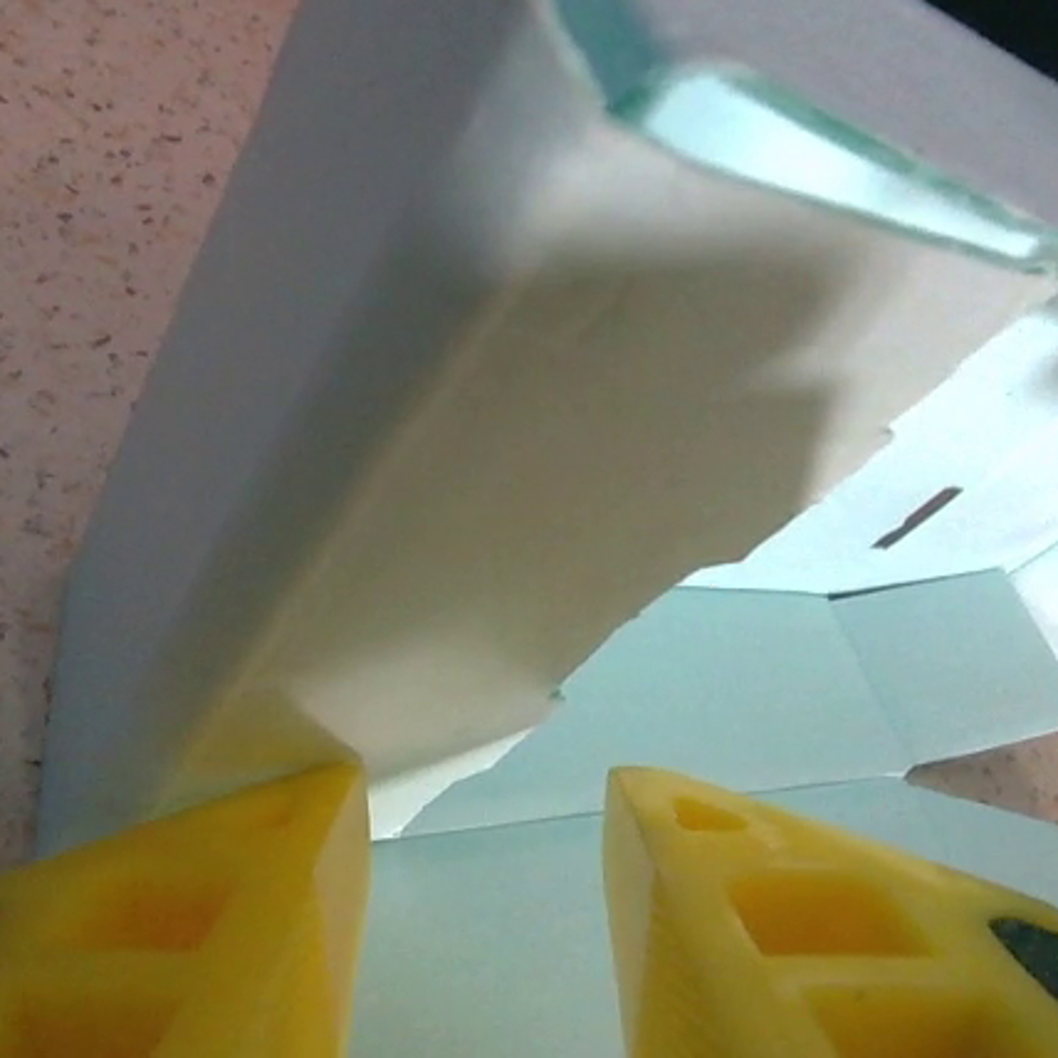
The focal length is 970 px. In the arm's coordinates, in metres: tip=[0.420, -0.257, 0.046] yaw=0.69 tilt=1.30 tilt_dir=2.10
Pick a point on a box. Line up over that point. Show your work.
Box: pixel (421, 364)
Going straight down, the gripper lands at: (348, 923)
Gap right in the image ≈ -0.031 m, ignoring height (the point only appears right of the landing spot because of the viewpoint)
Gap up in the image ≈ 0.001 m
Image right, in the arm's axes = (cos(yaw), sin(yaw)) = (cos(0.69), sin(0.69)) = (0.771, 0.637)
Image up, in the arm's axes = (-sin(yaw), cos(yaw)) = (-0.637, 0.771)
Move = gap right × image right + gap up × image up = -0.031 × (0.771, 0.637) + 0.001 × (-0.637, 0.771) = (-0.025, -0.019) m
New position = tip + move = (0.420, -0.257) + (-0.025, -0.019) = (0.395, -0.276) m
Distance to move = √((-0.025)² + (-0.019)²) = 0.031 m
Lined up to begin with (within 0.02 m)? 0.031 ≥ 0.02, so no
